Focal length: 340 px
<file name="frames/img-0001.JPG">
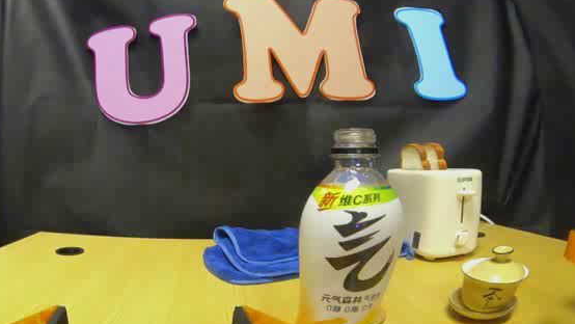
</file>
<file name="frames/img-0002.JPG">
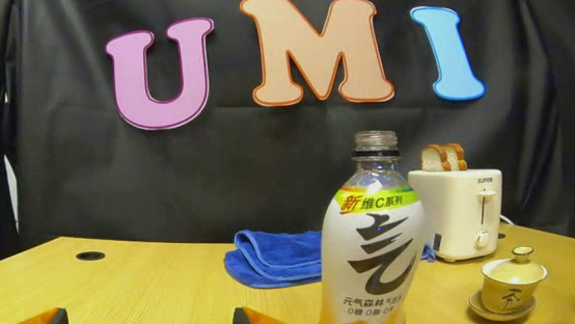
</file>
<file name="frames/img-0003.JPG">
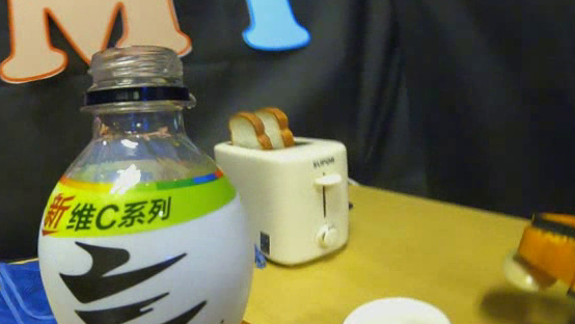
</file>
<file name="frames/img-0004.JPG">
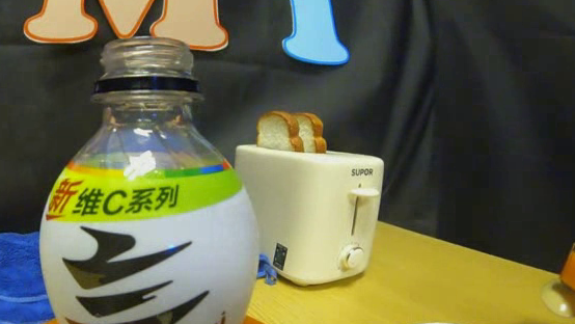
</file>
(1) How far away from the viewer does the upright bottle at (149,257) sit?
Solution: 6.1cm
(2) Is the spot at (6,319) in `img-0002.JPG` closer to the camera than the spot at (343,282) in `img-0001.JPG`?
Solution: no
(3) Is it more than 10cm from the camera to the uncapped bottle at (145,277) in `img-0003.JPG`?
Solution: no
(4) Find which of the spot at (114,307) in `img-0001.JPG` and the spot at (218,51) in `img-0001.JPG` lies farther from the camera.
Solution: the spot at (218,51) in `img-0001.JPG`
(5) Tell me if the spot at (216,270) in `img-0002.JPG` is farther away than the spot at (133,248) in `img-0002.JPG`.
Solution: no
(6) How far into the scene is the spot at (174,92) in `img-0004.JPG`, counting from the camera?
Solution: 7.7cm
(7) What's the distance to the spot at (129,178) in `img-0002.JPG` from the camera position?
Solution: 73.7cm
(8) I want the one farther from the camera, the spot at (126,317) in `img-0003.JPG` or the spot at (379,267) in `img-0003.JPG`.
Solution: the spot at (379,267) in `img-0003.JPG`
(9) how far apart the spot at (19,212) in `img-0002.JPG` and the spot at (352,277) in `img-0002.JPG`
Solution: 81.4cm
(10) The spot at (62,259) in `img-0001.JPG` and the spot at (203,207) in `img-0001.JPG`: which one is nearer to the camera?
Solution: the spot at (62,259) in `img-0001.JPG`
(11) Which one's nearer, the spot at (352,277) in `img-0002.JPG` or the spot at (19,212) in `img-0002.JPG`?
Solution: the spot at (352,277) in `img-0002.JPG`
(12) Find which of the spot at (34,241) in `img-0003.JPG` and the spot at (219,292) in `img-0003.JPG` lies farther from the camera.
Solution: the spot at (34,241) in `img-0003.JPG`
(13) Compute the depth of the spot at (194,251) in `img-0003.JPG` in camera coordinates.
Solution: 6.4cm
